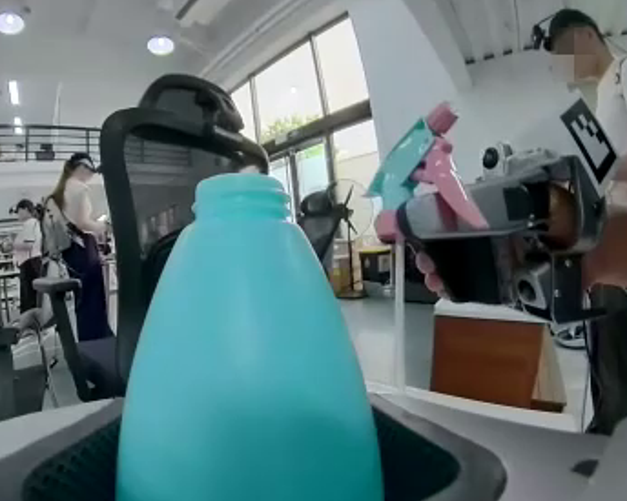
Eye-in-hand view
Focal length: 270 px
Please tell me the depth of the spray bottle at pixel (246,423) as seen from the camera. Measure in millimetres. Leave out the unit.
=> 61
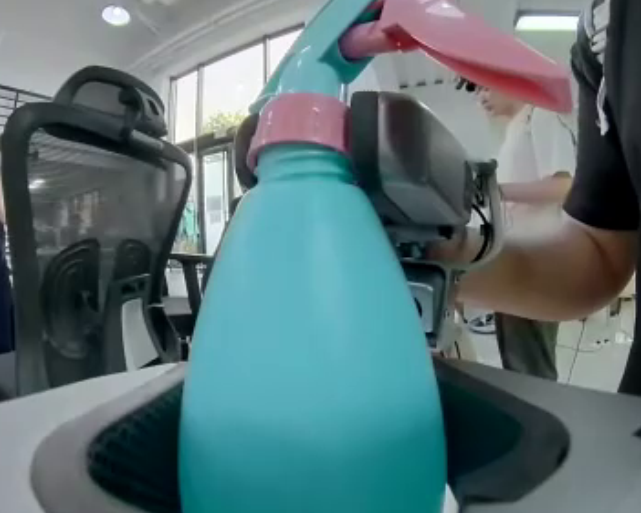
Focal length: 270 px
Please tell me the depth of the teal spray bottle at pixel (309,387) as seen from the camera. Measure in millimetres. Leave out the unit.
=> 68
